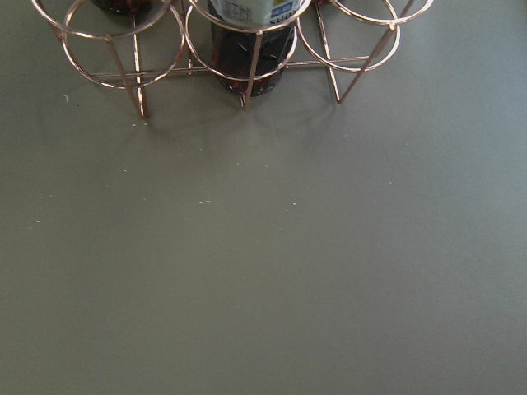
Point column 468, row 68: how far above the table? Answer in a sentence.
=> Point column 468, row 68 is 0 mm above the table.
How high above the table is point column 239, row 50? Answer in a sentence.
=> Point column 239, row 50 is 76 mm above the table.
